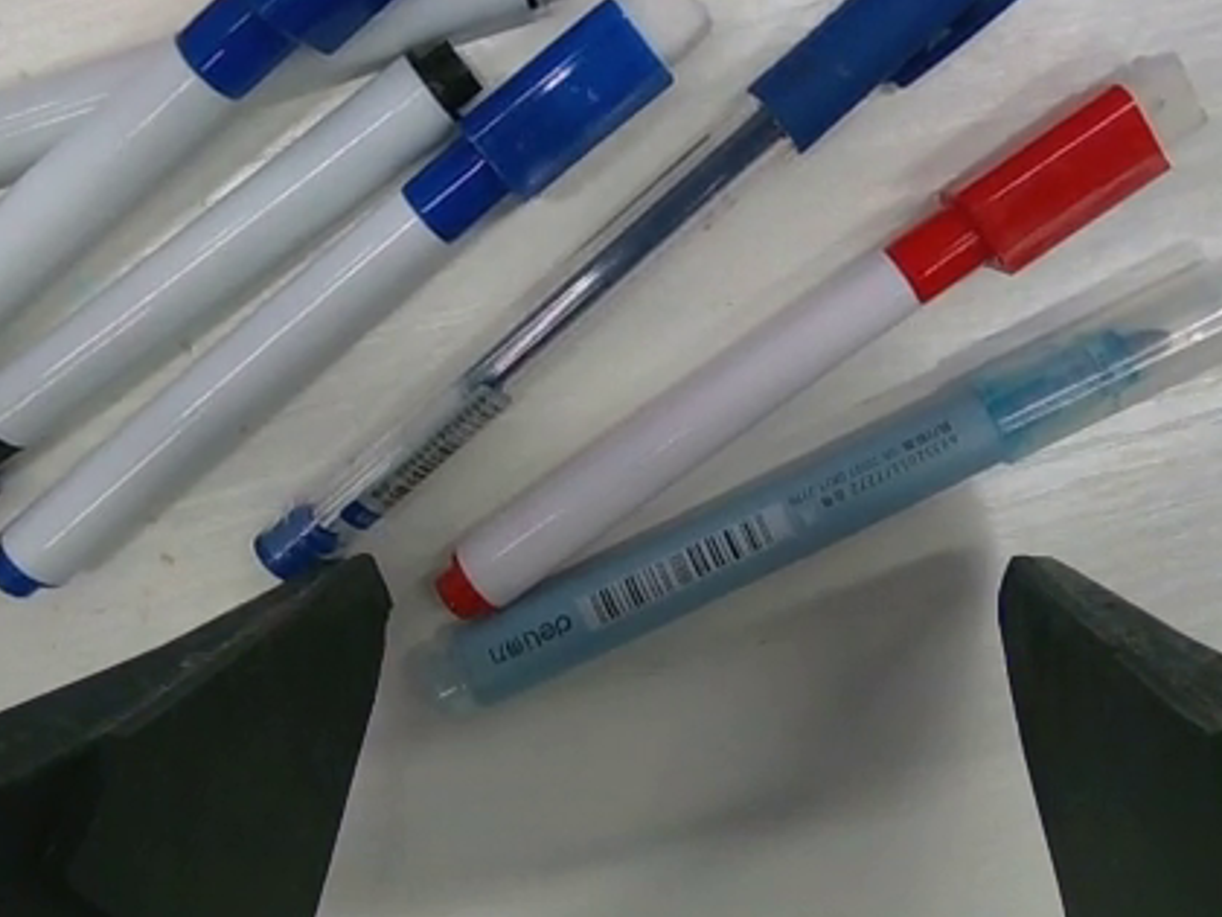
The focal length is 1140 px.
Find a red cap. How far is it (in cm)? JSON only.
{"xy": [1092, 155], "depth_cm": 13.4}
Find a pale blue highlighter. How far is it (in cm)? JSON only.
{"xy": [1165, 336], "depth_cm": 15.2}
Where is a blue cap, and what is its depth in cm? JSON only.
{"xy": [1, 569], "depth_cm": 13.8}
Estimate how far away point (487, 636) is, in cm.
14.7
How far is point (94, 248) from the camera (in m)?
0.132
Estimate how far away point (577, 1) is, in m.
0.136
